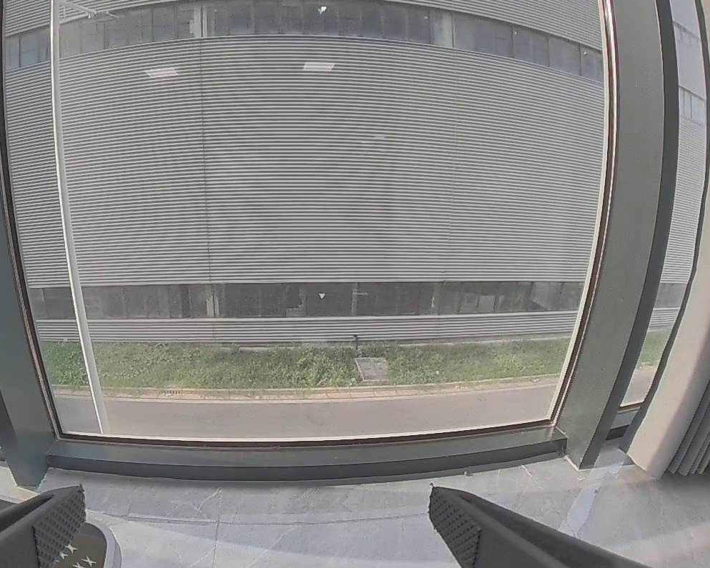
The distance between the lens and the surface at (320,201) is 75cm.
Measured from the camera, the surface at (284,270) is 77cm away.
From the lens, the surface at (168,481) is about 74cm away.
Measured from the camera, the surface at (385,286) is 83cm away.
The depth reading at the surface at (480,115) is 78cm.
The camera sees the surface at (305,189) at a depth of 73cm.
